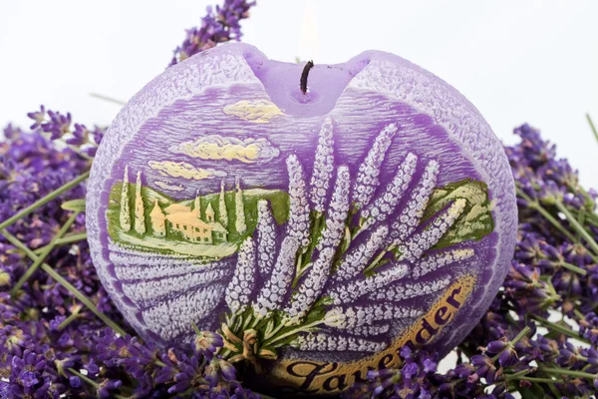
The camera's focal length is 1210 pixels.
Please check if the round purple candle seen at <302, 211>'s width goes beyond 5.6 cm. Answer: yep
